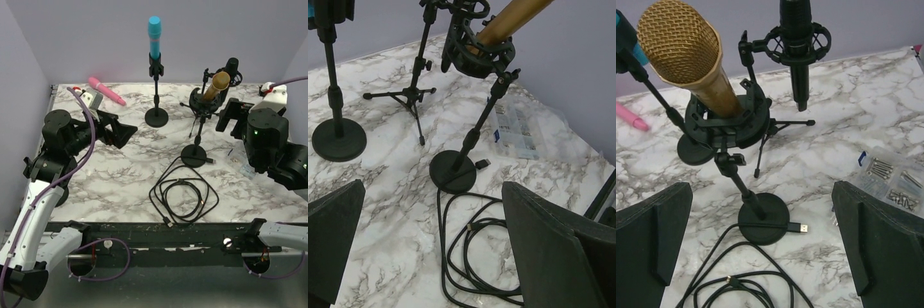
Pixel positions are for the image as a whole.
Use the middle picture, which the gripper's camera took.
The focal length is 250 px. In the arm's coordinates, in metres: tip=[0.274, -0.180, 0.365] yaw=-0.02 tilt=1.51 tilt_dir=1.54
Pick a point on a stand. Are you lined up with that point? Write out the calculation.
Stand: at (453, 173)
Spot straight below the gripper: (388, 287)
Offset right in the picture ~ 0.109 m
Offset up in the picture ~ 0.229 m
Picture right, in the arm's axes = (cos(yaw), sin(yaw)) = (cos(-0.02), sin(-0.02)) = (1.000, -0.020)
Picture up, in the arm's axes = (-sin(yaw), cos(yaw)) = (0.020, 1.000)
Move = offset right * picture right + offset up * picture up = 0.109 * (1.000, -0.020) + 0.229 * (0.020, 1.000) = (0.114, 0.227) m
Target = tip + move = (0.274, -0.180) + (0.114, 0.227) = (0.388, 0.047) m
Length of the move = sqrt(0.114**2 + 0.227**2) = 0.254 m
Lined up (within 0.02 m)? 0.254 >= 0.02, so no
